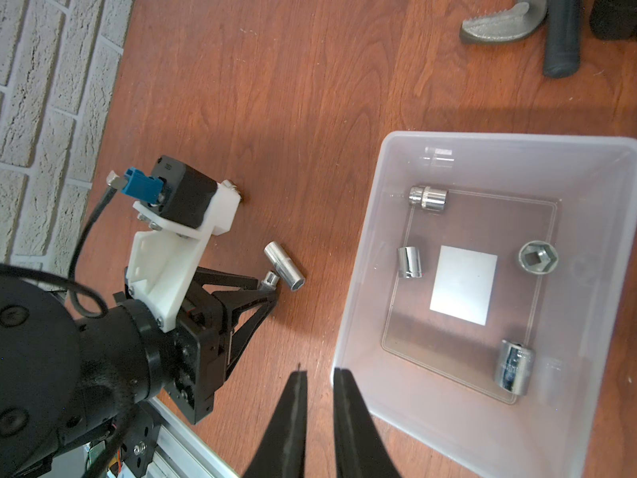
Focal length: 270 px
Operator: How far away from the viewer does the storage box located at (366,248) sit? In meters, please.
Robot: 0.159 m
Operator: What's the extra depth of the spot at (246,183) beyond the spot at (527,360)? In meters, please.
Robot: 0.151 m
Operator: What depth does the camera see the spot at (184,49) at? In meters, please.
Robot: 0.415 m
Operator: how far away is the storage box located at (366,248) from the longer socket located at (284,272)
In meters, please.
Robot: 0.114 m
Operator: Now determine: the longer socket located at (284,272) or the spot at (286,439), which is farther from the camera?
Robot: the longer socket located at (284,272)
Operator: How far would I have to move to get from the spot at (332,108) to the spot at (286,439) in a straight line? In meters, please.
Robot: 0.258 m
